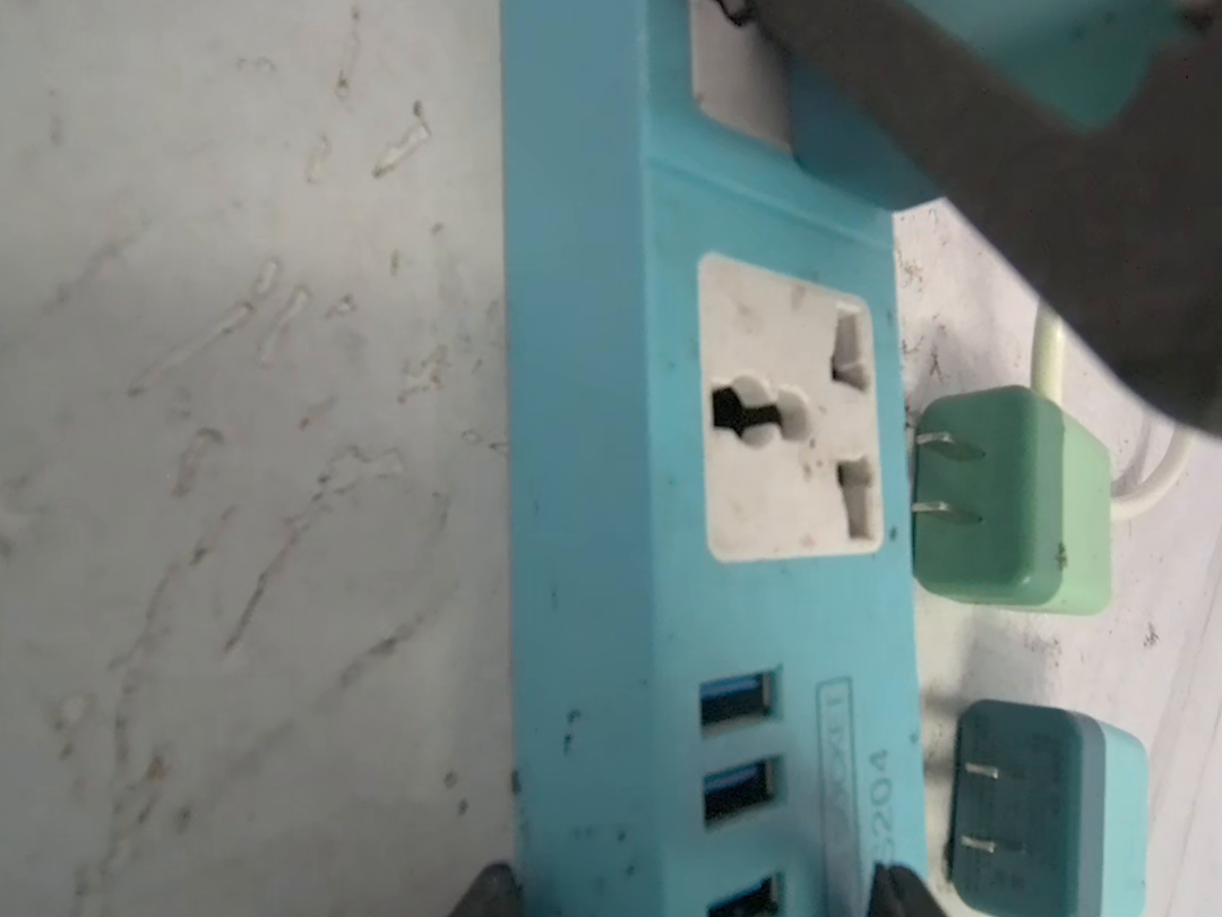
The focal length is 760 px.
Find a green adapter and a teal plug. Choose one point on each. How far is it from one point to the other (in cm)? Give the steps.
Green adapter: at (1007, 466), depth ~ 15.6 cm
Teal plug: at (1052, 773), depth ~ 15.8 cm
Gap across the image ~ 6.0 cm
Depth gap = 15.8 - 15.6 = 0.2 cm
Total distance = sqrt(gap across the image**2 + depth gap**2) = sqrt(6.0**2 + 0.2**2) = 6.0 cm
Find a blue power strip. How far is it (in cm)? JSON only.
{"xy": [713, 688], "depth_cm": 8.8}
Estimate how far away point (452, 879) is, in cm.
9.5
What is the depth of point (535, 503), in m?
0.098
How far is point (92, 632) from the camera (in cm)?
7.3
